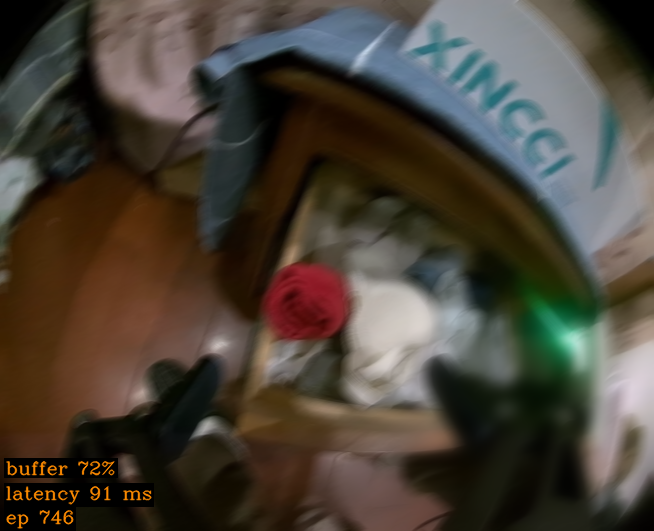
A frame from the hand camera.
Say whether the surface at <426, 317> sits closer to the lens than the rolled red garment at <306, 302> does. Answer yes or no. No.
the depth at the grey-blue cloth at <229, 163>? 16.6cm.
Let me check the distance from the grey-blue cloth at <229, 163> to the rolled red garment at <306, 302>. 12.0cm.
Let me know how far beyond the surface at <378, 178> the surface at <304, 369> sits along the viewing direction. 6.0cm.
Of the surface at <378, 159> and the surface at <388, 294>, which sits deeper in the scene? The surface at <388, 294>.
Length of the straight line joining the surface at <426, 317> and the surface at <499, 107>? 20.9cm.
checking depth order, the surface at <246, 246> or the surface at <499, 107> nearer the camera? The surface at <499, 107>.
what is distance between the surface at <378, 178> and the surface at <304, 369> 19.3cm.
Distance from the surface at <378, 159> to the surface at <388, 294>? 12.5cm.
